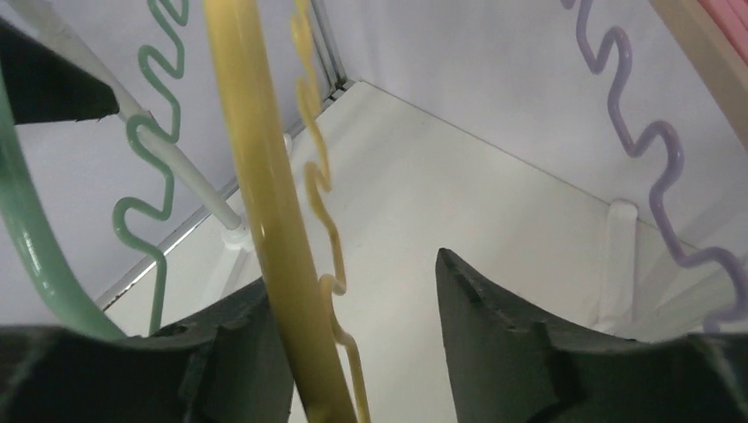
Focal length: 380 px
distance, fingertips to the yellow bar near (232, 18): 0.097 m
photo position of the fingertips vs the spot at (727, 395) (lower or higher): higher
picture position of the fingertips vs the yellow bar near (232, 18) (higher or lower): lower
